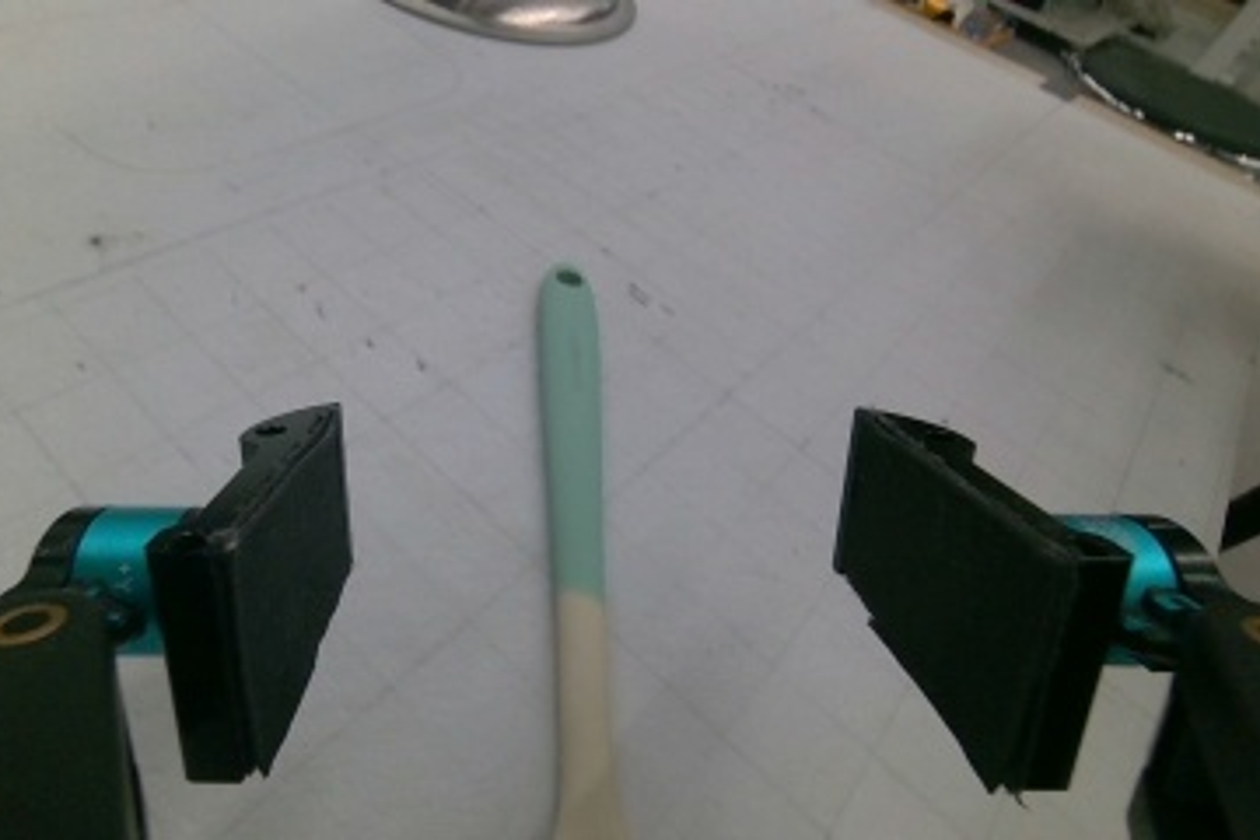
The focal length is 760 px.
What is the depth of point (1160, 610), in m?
0.071
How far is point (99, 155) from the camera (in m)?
0.217
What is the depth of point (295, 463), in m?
0.083
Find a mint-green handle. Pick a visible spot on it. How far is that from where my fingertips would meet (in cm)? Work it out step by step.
Where the fingertips would meet: at (586, 470), depth: about 11.4 cm
Mint-green handle: at (568, 320), depth: about 20.4 cm
Forward = object depth - fingertip depth = 20.4 - 11.4 = 9.0 cm
Right of the fingertips: about 0.3 cm
Down from the fingertips: about -3.4 cm
Total distance = sqrt(forward^2 + right^2 + down^2) = sqrt(9.0^2 + 0.3^2 + (-3.4)^2) = 9.6 cm
